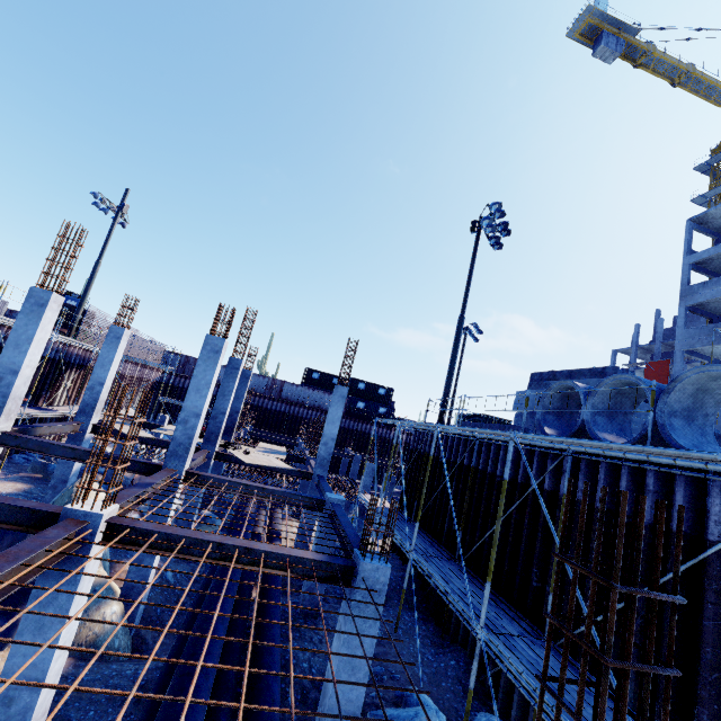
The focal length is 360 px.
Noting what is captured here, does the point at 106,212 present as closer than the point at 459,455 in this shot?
No

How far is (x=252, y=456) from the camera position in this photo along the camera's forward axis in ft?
54.4

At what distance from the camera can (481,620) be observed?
7203 millimetres

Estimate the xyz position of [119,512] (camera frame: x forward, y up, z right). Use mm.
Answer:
(6793, -2855, -4532)

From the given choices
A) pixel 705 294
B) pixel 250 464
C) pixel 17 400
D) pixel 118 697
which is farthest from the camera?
pixel 705 294

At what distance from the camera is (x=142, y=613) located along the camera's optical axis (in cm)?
1135

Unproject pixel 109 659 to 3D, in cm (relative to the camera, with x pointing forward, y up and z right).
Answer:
(899, -746, -625)

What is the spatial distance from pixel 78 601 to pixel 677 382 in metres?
11.3

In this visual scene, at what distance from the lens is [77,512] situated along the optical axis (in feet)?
19.0

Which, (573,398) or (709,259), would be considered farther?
(709,259)

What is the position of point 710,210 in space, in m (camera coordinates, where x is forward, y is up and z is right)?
(31.27, 13.04, 30.34)

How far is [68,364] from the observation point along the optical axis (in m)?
22.2

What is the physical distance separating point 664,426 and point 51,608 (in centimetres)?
1106

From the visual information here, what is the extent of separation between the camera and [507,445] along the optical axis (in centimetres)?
1039

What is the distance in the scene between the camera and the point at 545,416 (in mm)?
10430

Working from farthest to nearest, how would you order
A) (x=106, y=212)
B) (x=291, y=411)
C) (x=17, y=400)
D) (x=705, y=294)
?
(x=291, y=411) → (x=705, y=294) → (x=106, y=212) → (x=17, y=400)

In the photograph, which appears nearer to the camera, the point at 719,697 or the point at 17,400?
the point at 719,697

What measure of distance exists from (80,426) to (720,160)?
6584 centimetres

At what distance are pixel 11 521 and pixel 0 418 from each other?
6.01m

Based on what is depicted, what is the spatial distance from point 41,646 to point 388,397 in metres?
45.3

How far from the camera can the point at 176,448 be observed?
35.2ft

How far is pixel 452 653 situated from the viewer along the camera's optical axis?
982 cm

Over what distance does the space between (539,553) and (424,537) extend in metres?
5.49
